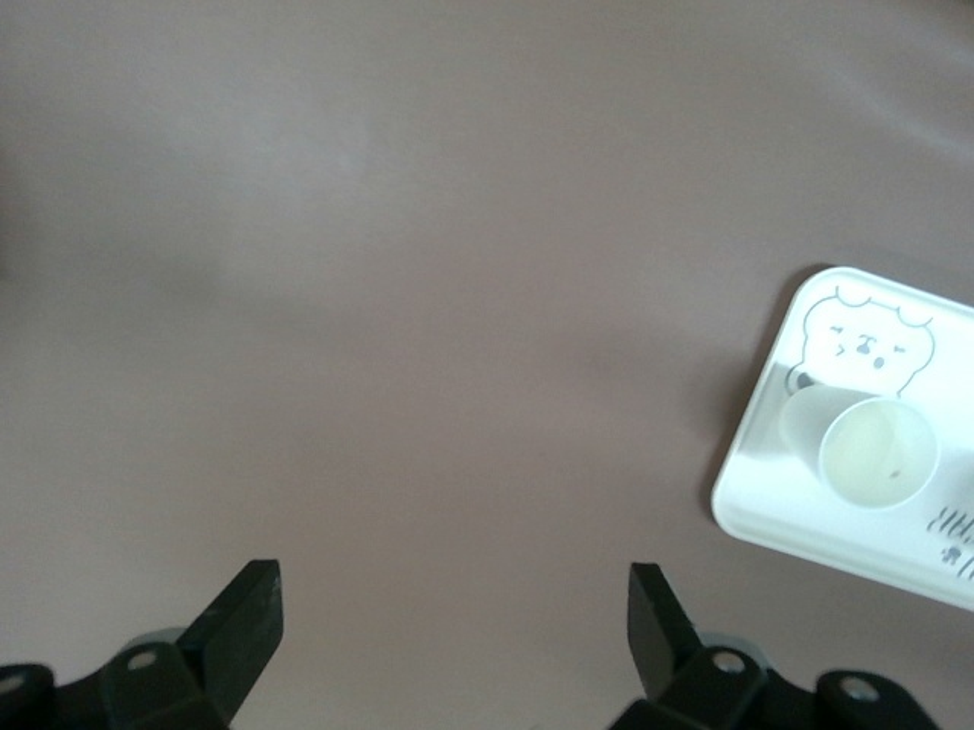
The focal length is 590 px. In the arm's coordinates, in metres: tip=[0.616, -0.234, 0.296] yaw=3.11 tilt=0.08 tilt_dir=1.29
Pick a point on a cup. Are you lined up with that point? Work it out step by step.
Cup: at (871, 447)
Going straight down, the gripper lands at: (486, 388)
Error right in the image ~ 0.262 m
Error up in the image ~ -0.034 m
Image right, in the arm's axes = (cos(yaw), sin(yaw)) = (cos(3.11), sin(3.11)) = (-1.000, 0.032)
Image up, in the arm's axes = (-sin(yaw), cos(yaw)) = (-0.032, -1.000)
Move = error right * image right + error up * image up = 0.262 * (-1.000, 0.032) + (-0.034) * (-0.032, -1.000) = (-0.261, 0.042) m
New position = tip + move = (0.616, -0.234) + (-0.261, 0.042) = (0.355, -0.192) m
Distance to move = sqrt((-0.261)**2 + 0.042**2) = 0.264 m
Lined up (within 0.02 m)? 0.264 >= 0.02, so no
